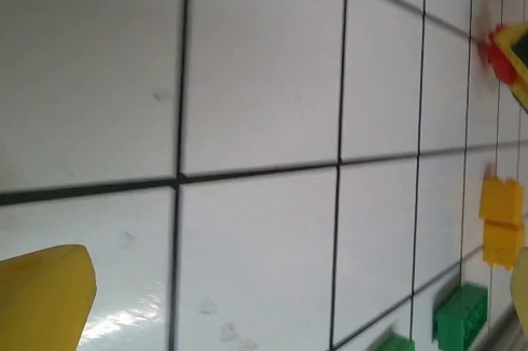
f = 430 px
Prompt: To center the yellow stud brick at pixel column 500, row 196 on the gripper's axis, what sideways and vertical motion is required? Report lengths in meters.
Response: The in-plane displacement from the gripper axis to the yellow stud brick at pixel column 500, row 196 amounts to 0.19m to the right and 0.18m down.

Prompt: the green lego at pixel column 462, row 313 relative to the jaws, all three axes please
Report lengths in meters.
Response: Approximately 0.13m to the right, 0.21m down and 0.16m forward.

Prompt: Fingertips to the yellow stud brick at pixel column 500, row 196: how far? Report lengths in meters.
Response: 0.37m.

